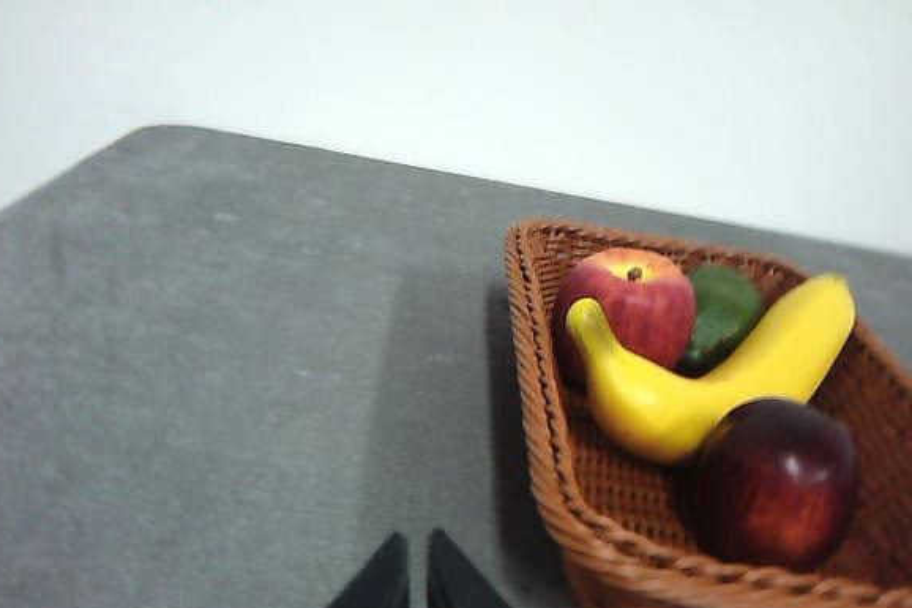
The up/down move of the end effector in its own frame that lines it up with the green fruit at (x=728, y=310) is 2.9 centimeters down.
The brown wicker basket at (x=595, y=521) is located 10.7 centimeters from the end effector's fingertips.
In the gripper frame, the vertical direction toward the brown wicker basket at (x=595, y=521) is down.
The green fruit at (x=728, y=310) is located 31.6 centimeters from the end effector's fingertips.
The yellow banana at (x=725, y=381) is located 25.0 centimeters from the end effector's fingertips.
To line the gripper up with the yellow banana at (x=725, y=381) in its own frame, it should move 13.9 centimeters right and 4.5 centimeters down.
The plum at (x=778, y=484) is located 18.8 centimeters from the end effector's fingertips.
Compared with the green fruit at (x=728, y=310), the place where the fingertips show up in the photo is lower.
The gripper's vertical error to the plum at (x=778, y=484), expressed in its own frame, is 5.5 centimeters down.
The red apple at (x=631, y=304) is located 24.6 centimeters from the end effector's fingertips.
